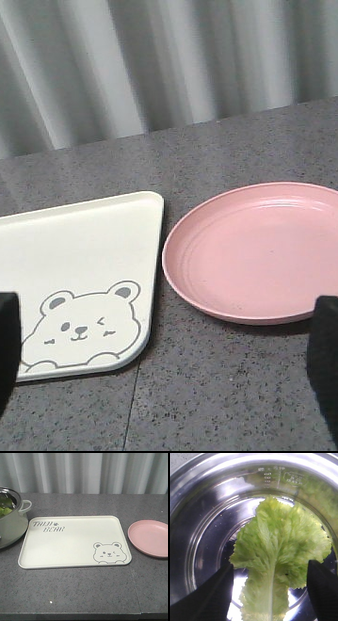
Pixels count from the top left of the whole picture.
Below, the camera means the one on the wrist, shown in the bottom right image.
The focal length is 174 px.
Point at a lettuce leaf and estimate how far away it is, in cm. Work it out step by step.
Location: (280, 541)
Edge pixels: (237, 537), (304, 586)
Apparent size = √((304 - 237)² + (586 - 537)²) = 83 px
True size ≈ 10.7 cm
Distance = focal length · true size / apparent size = 174 · 10.7 / 83 = 22.4 cm
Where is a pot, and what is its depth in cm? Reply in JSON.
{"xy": [197, 505], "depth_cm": 17.6}
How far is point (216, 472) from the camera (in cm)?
16.7
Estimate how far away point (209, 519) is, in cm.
21.1
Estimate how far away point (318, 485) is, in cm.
19.1
